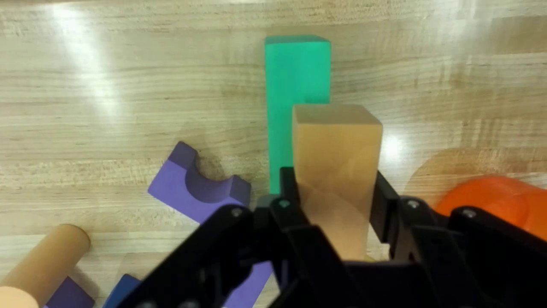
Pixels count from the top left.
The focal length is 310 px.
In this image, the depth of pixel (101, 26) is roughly 234 millimeters.
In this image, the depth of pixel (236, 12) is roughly 231 millimeters.
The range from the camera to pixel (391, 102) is 260 millimeters.
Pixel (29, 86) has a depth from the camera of 252 millimeters.
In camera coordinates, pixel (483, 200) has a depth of 258 millimeters.
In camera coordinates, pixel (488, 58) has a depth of 246 millimeters.
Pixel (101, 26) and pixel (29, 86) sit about 81 millimeters from each other.
